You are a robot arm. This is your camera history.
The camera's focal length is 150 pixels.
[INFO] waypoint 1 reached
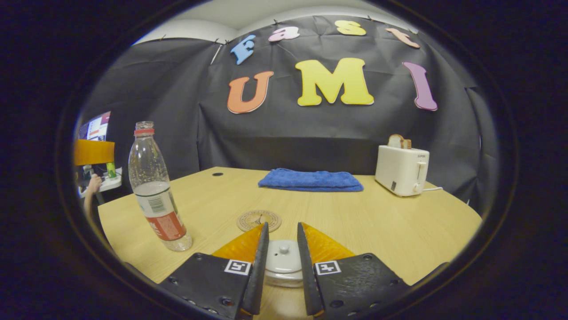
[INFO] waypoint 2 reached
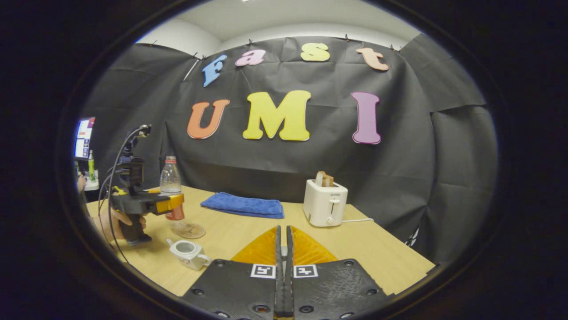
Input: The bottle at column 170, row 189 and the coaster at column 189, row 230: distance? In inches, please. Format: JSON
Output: {"estimate_in": 7.2}
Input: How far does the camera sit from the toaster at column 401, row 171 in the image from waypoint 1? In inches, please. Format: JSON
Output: {"estimate_in": 12.2}
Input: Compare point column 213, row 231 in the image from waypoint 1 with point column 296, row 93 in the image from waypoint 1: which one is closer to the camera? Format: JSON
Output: {"estimate": "point column 213, row 231 in the image from waypoint 1"}
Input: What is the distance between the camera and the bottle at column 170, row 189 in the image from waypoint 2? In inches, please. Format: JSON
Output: {"estimate_in": 9.9}
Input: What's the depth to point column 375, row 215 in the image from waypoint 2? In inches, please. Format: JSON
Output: {"estimate_in": 22.5}
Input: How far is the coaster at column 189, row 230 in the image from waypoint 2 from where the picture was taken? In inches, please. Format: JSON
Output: {"estimate_in": 13.6}
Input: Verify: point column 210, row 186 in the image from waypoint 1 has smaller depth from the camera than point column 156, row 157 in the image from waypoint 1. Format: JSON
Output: {"estimate": false}
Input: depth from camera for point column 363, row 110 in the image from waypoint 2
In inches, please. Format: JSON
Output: {"estimate_in": 20.4}
